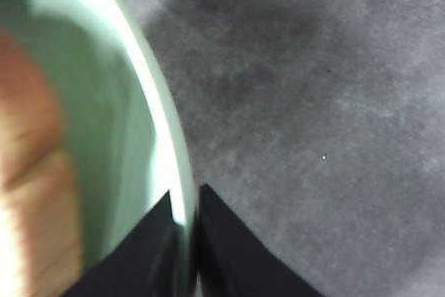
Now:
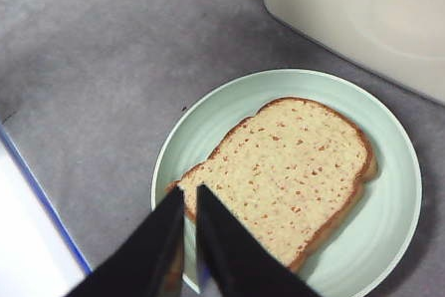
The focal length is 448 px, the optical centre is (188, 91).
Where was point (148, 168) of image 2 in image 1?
hidden
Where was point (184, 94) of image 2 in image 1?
hidden
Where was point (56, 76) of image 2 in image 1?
out of view
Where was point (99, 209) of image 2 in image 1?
hidden
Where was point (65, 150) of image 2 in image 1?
out of view
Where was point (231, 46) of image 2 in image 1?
out of view
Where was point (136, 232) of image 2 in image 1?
on the gripper
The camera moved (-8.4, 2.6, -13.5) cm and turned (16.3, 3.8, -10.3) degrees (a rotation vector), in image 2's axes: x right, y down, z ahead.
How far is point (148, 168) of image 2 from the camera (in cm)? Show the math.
In image 1: hidden, so can't triangulate
Depth ≈ 40.9 cm
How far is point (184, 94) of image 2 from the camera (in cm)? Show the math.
In image 1: hidden, so can't triangulate
Depth ≈ 44.5 cm
